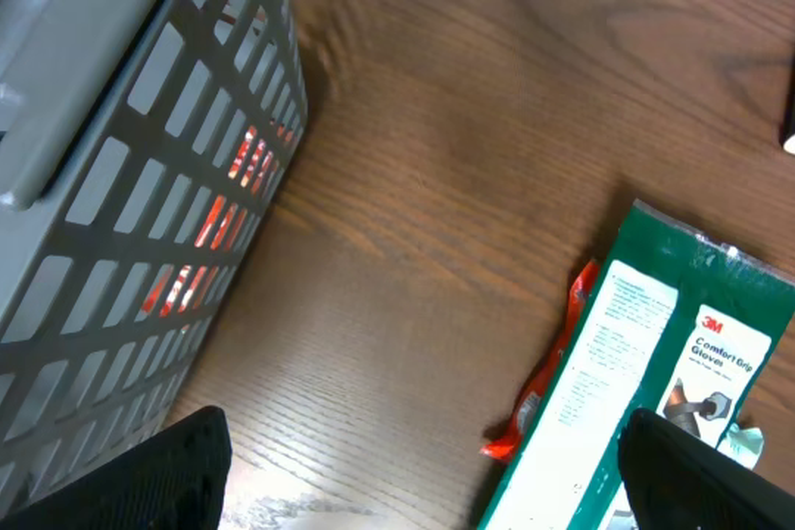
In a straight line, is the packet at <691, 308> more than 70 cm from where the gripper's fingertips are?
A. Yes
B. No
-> B
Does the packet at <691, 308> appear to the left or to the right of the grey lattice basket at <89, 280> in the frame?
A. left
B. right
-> B
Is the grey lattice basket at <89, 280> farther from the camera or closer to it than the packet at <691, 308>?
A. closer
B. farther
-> A
